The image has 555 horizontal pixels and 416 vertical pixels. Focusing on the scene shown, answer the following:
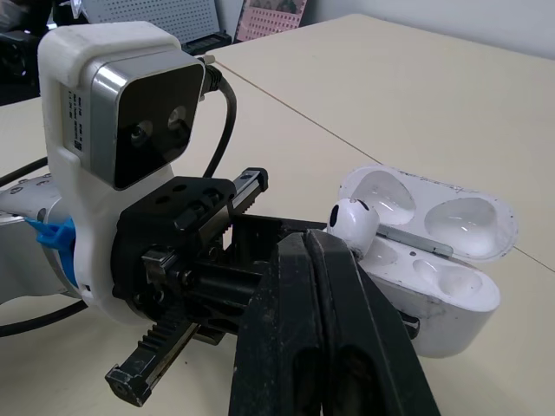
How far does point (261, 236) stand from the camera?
14.6cm

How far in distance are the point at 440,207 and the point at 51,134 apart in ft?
0.405

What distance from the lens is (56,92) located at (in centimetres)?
9.5

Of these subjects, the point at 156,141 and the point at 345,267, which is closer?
the point at 345,267

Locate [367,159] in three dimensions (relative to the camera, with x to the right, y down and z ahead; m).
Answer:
(0.091, -0.054, 0.350)

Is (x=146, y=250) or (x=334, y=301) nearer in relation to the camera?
(x=334, y=301)

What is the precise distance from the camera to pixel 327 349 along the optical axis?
5.9 centimetres

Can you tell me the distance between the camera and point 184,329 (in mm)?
118

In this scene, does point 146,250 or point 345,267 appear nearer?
point 345,267

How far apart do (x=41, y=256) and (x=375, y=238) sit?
5.81 inches

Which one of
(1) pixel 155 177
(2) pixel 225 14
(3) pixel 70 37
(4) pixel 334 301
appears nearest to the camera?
(4) pixel 334 301

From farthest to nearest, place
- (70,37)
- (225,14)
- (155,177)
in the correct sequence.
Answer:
(225,14) → (155,177) → (70,37)

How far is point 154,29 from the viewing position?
4.32 inches

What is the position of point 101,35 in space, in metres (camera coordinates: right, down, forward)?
(-0.050, -0.049, 0.094)

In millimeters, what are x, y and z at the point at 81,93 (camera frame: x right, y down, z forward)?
(-55, -33, 93)

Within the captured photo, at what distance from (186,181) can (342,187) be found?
0.220 ft

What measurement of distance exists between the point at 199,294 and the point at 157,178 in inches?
1.96

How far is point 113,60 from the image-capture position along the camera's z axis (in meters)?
0.094

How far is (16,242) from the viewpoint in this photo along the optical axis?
0.147 m

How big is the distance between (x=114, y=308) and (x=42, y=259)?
5.2 centimetres

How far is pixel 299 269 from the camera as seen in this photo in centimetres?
7.2

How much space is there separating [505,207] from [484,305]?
0.102ft

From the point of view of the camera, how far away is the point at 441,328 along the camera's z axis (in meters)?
0.089
